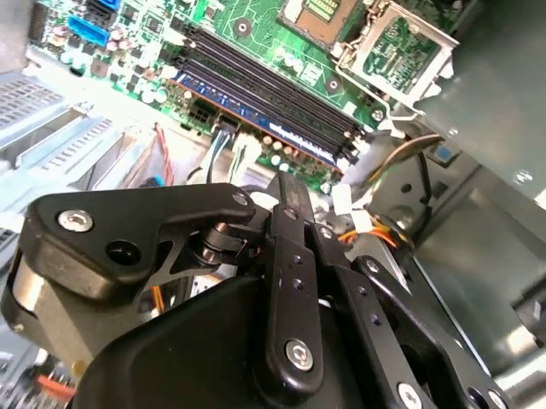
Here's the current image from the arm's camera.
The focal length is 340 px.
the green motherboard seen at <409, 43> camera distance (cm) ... 24
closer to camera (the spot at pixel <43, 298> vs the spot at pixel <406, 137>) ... spot at pixel <43, 298>
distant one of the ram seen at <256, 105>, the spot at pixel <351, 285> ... ram seen at <256, 105>
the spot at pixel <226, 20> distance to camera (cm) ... 22
